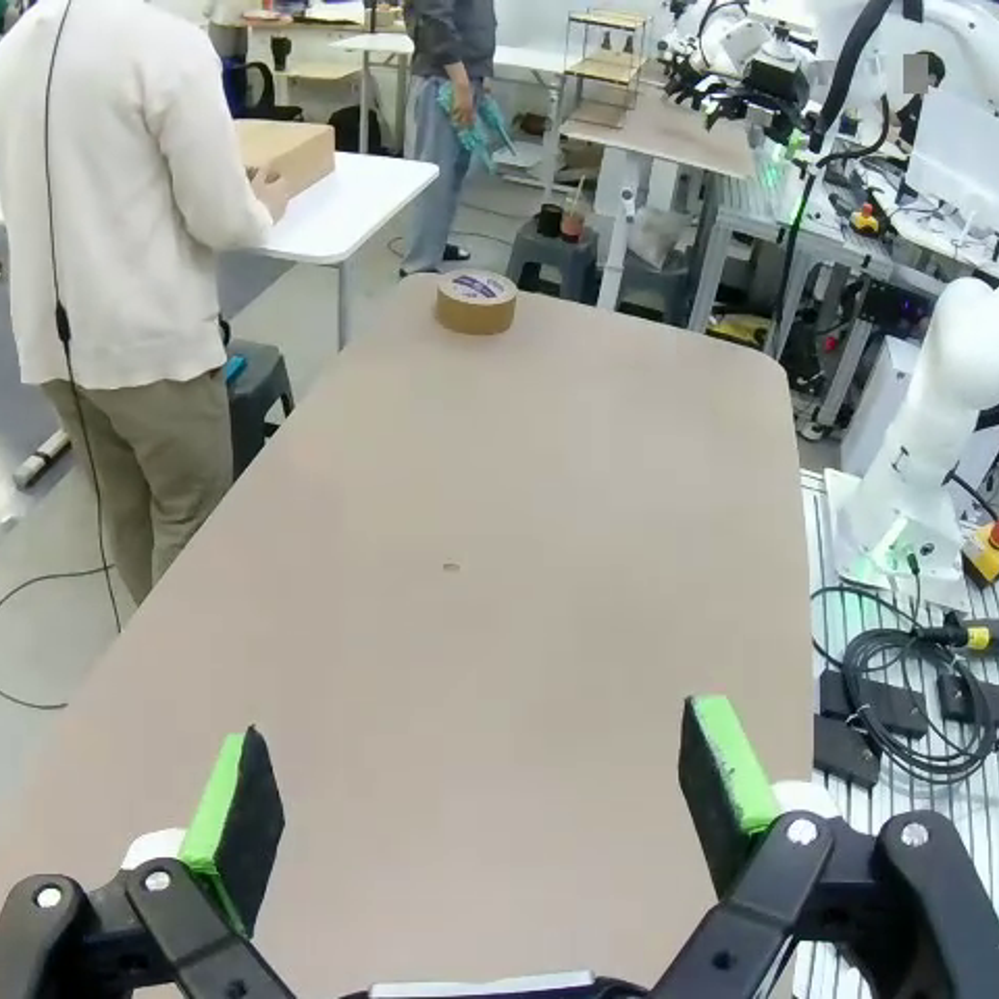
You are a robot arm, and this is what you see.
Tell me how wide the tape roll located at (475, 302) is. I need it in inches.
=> About 4.2 inches, judging by the image.
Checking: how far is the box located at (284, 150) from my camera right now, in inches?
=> 51.6 inches, roughly.
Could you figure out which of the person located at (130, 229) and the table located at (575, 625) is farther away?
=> The person is farther.
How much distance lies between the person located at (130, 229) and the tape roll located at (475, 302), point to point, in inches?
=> My estimate is 18.5 inches.
